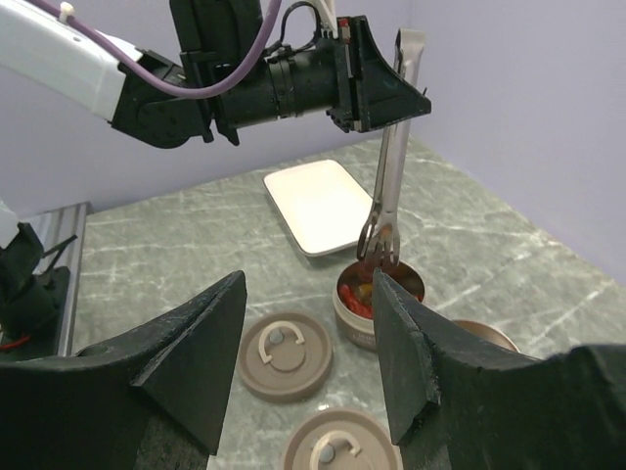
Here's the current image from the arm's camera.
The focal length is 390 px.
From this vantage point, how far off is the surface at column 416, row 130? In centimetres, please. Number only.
87.7
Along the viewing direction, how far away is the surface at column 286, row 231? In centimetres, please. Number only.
65.1
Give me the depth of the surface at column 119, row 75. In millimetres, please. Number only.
305
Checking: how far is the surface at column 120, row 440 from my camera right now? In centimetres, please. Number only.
6.2
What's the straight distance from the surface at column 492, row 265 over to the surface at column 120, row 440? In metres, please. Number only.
0.572
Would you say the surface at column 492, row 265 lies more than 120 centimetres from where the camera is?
no
